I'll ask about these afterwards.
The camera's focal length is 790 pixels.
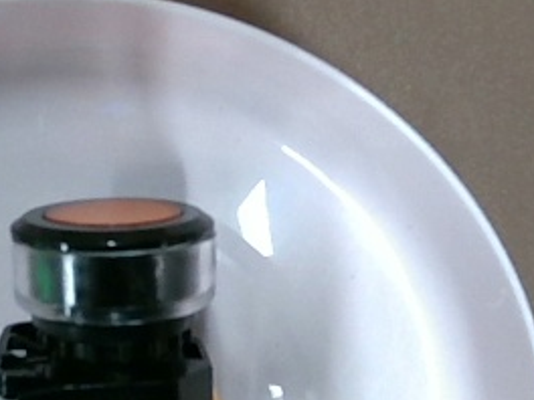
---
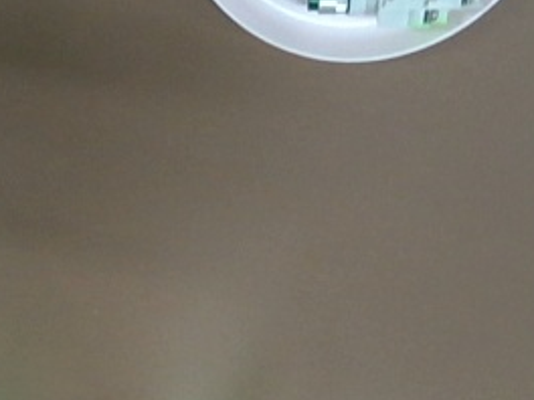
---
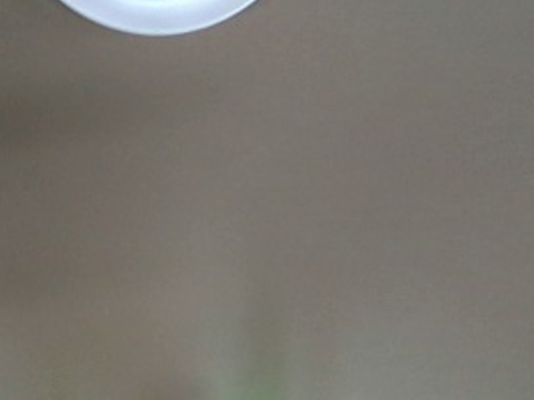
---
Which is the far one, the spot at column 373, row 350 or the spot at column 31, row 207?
the spot at column 373, row 350
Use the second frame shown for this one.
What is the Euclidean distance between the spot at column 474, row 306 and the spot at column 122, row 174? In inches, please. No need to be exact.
9 inches
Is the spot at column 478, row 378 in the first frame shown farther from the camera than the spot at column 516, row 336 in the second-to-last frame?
no
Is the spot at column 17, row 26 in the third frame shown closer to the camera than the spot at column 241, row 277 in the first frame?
no
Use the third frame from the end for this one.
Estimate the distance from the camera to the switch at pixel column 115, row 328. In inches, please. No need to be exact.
5 inches
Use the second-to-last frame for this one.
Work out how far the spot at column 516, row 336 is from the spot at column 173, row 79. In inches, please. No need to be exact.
11 inches
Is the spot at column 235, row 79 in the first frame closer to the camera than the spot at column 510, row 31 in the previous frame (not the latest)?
yes
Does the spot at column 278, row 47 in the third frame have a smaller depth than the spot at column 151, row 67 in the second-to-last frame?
no
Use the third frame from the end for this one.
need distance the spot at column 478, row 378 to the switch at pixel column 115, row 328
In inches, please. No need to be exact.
3 inches
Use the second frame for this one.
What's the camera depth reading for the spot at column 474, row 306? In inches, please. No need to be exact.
20 inches
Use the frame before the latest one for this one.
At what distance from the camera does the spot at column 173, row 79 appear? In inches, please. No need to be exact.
17 inches
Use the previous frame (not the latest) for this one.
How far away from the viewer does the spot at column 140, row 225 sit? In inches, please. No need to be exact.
19 inches
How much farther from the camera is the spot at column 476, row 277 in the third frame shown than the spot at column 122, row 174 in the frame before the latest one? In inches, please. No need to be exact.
7 inches
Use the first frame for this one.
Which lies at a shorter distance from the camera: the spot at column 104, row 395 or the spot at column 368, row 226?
the spot at column 104, row 395
